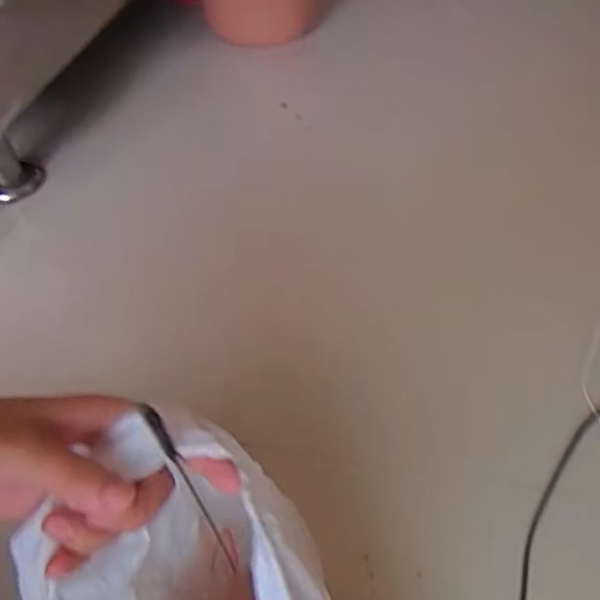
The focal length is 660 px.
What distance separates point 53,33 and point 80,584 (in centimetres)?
84.8

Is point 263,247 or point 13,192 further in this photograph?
point 263,247

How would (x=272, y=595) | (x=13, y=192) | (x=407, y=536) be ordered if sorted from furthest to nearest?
1. (x=13, y=192)
2. (x=407, y=536)
3. (x=272, y=595)

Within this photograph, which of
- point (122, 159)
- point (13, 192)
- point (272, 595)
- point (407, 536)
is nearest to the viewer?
point (272, 595)

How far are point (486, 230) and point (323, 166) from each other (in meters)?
0.331

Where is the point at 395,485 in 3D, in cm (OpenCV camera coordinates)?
(9.7, 18.5, 67.8)

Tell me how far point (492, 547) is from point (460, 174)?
0.754 metres

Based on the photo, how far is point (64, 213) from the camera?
1072 mm

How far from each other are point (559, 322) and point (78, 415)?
1.968ft

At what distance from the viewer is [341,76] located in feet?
4.142

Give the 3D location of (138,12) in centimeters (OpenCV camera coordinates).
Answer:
(-32.2, -57.8, 132.2)

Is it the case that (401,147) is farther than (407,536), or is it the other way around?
(401,147)

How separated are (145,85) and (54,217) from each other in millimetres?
323

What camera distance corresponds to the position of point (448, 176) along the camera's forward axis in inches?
47.69

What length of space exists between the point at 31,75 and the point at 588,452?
891 millimetres

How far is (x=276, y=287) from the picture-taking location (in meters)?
1.145

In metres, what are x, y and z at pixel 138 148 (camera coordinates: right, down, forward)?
(-0.284, -0.272, 1.193)

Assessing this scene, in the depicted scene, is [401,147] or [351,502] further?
[401,147]

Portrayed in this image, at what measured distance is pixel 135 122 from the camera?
3.973 feet

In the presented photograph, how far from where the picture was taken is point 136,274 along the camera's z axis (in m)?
1.103

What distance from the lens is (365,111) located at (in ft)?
3.970

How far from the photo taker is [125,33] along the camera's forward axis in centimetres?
126.4

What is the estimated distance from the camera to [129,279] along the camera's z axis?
1091 millimetres
